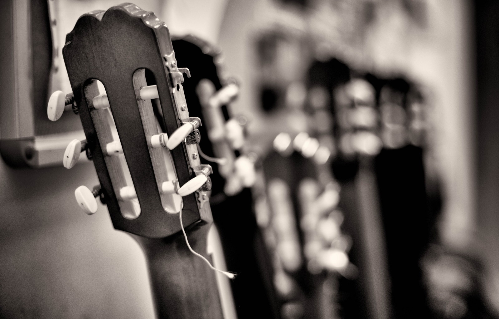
**The dark wood headstock at pixel (132,115): how wide in centimeters? Roughly is fine. Leave out the unit.**
8

**How long is it, the headstock slot at pixel (160,153) in centimeters? Roughly is fine. Leave out the unit.**
11

**hey which is further back, the dark wood headstock at pixel (132,115) or the blurred guitar headstock at pixel (217,115)**
blurred guitar headstock

**Longest side of the dark wood headstock at pixel (132,115) — how long in centimeters? Roughly is fine. Leave out the unit.**
17

